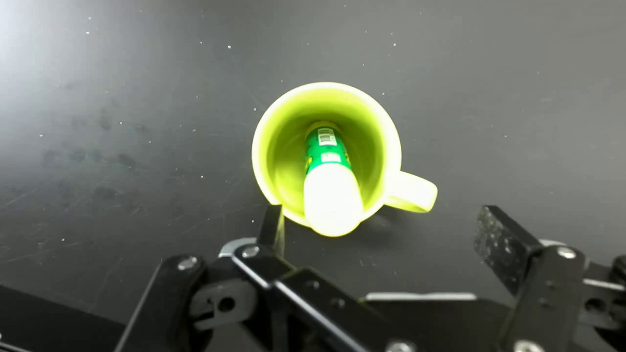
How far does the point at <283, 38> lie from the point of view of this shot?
31.1 cm
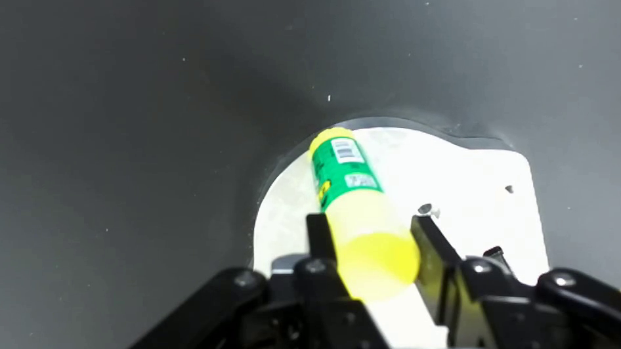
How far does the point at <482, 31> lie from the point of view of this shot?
26.1 cm
